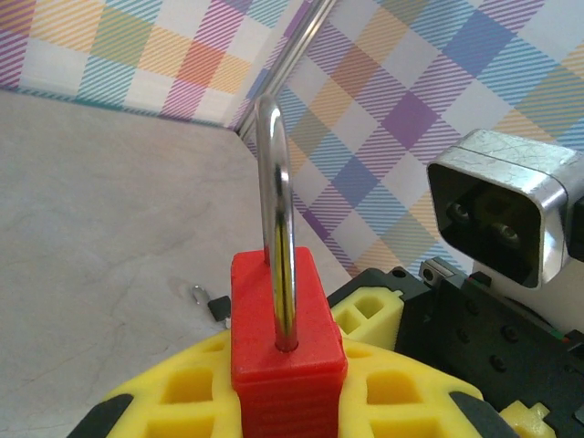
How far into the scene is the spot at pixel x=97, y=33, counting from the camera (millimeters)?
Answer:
~589 mm.
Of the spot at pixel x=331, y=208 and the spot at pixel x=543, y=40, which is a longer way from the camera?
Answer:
The spot at pixel x=331, y=208.
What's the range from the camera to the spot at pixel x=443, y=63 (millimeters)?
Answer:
~692 mm.
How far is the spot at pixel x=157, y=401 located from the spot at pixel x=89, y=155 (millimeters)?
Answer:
~577 mm.
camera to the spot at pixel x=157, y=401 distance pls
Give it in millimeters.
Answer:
~61 mm.
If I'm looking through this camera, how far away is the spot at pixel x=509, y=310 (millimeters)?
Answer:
~133 mm.
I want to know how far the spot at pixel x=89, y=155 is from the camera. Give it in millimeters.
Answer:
~548 mm.
